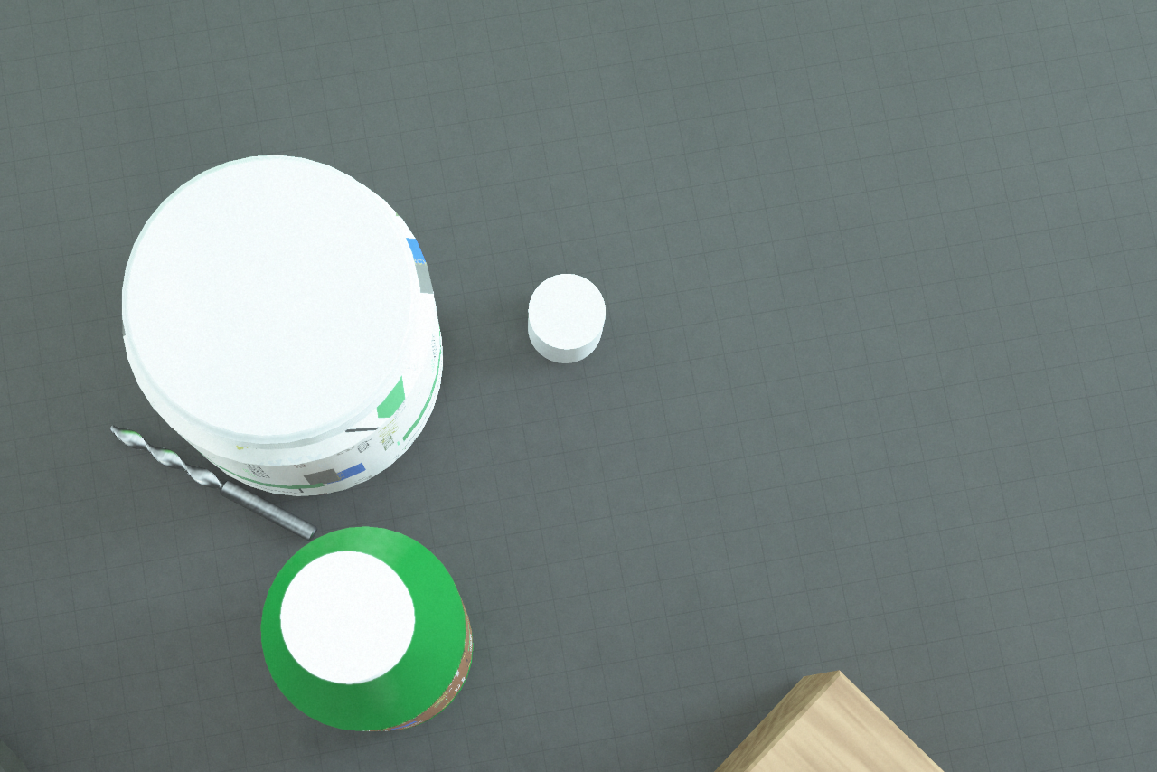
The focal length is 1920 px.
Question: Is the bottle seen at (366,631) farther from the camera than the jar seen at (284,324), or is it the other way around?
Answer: the jar

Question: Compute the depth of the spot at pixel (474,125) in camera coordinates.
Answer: 63.4 centimeters

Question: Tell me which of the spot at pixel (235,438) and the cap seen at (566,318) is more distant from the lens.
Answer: the cap seen at (566,318)

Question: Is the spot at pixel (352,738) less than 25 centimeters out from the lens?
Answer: no

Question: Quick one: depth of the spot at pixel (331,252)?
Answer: 52.5 centimeters

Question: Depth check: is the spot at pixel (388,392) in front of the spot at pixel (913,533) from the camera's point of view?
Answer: yes

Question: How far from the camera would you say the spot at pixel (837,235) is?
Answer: 63.1 centimeters

